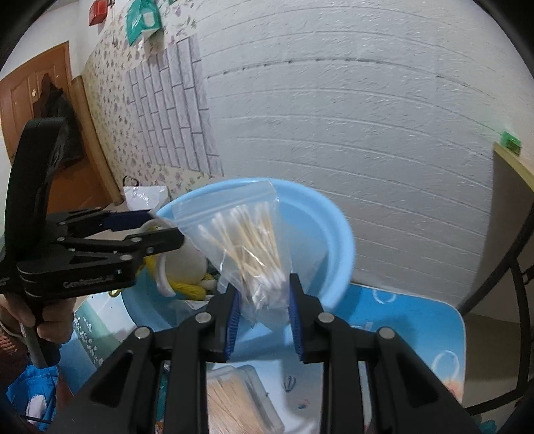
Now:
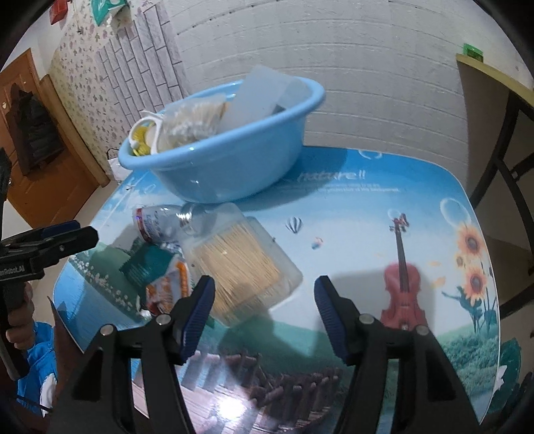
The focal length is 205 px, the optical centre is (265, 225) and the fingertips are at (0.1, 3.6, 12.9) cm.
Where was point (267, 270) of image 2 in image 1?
[255, 424]
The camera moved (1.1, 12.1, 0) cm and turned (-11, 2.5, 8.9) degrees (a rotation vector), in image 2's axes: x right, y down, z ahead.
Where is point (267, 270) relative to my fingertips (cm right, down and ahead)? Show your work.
Match in image 1: (255, 424)
Lens distortion: too large to triangulate
Depth ≈ 15.2 cm
Right of the camera = (x - centre x) × depth / focal length = (267 - 265) × 15.2 / 205 = 0.1 cm
Down from the camera = (y - centre y) × depth / focal length = (270 - 225) × 15.2 / 205 = 3.3 cm
Offset = (right, down, depth) - fingertips = (0.1, 3.3, 15.2) - (0.1, 3.6, 12.9) = (0.0, -0.3, 2.3) cm
Between the fingers? no
